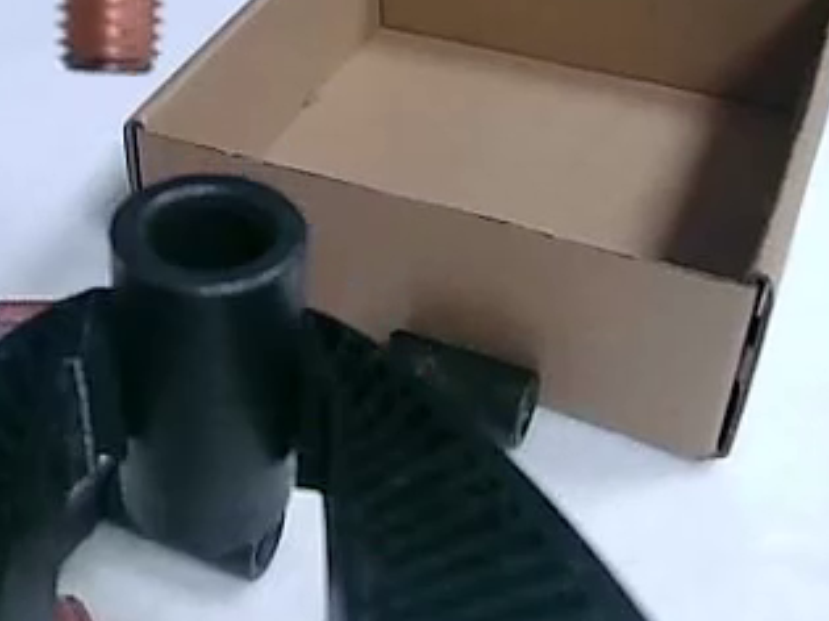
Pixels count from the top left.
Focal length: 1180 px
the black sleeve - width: 2.0 centimetres
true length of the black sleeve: 4.5 centimetres
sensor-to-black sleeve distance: 12.1 centimetres
